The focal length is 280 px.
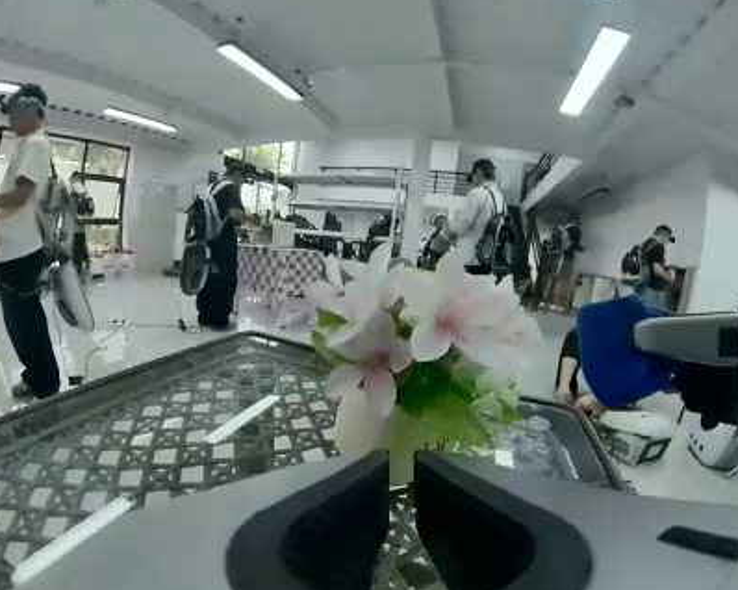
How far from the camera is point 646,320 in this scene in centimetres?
14.6

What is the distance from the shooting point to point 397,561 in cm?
15.6

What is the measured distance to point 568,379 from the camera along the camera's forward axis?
1.614 meters

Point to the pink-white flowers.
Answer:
(414, 342)

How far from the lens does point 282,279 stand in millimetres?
2608

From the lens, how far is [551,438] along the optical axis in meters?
0.295

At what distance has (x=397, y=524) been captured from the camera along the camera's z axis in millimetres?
189

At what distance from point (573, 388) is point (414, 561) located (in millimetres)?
2049

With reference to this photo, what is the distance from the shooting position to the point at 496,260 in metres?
2.097

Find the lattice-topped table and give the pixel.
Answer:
[17,494]

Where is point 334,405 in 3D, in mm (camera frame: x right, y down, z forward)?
(-47, 144, 352)

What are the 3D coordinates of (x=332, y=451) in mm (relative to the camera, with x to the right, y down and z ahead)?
(-41, 163, 269)

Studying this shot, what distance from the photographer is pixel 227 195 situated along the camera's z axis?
85.73 inches
